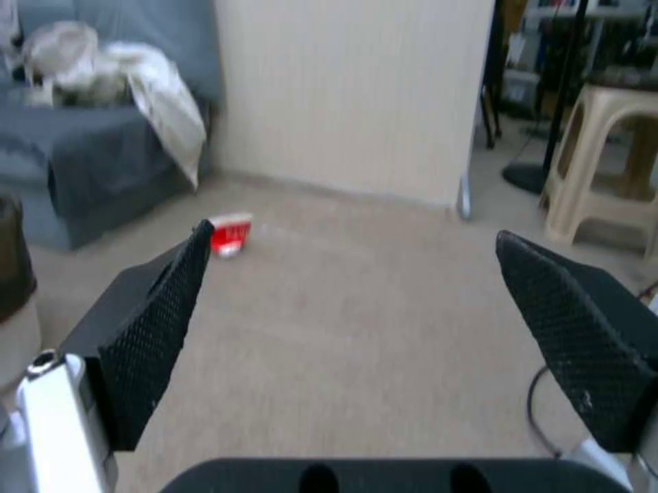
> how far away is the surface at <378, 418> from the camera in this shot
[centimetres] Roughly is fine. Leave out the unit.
62
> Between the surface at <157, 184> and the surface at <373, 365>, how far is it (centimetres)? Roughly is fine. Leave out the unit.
100
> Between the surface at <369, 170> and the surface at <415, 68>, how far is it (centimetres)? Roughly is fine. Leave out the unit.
36
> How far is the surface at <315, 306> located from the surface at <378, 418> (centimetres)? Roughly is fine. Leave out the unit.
31
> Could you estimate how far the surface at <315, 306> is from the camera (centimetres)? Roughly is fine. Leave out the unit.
86
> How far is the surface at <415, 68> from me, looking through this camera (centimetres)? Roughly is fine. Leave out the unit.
131
